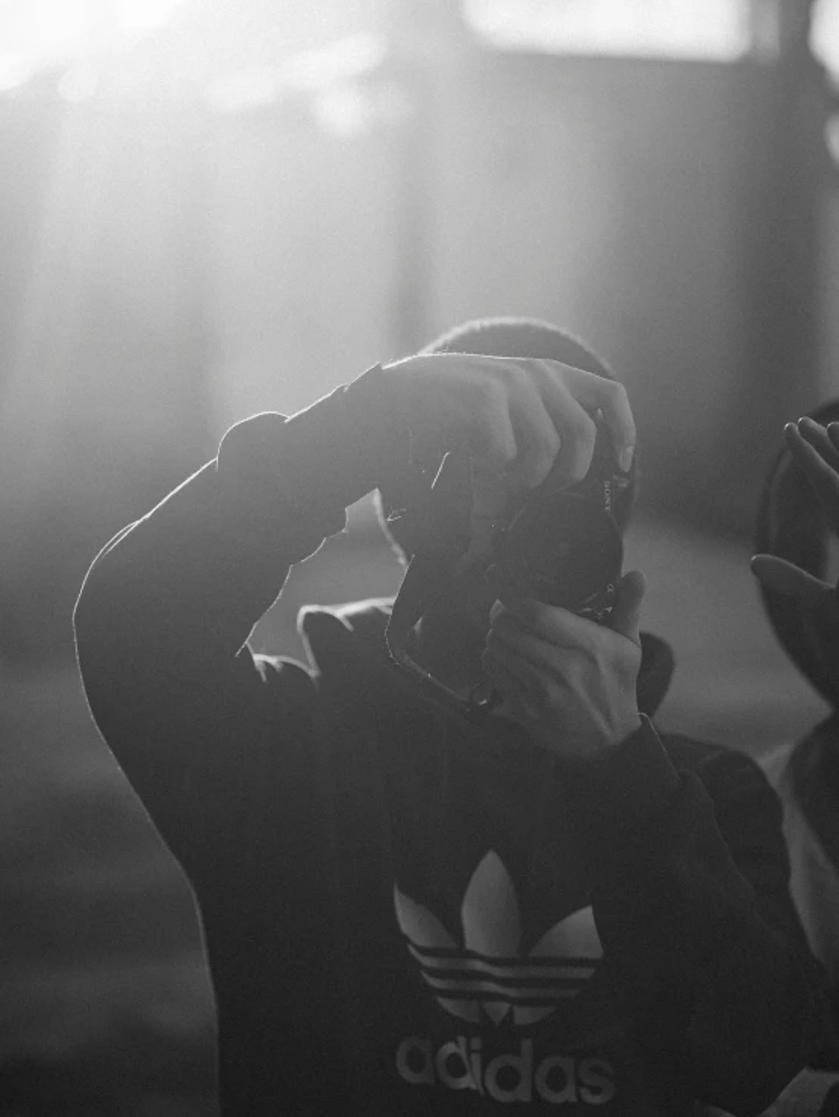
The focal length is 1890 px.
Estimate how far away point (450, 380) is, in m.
1.21
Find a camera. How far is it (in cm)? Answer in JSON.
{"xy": [523, 559], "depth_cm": 122.9}
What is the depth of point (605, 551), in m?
1.22
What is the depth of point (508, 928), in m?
1.35
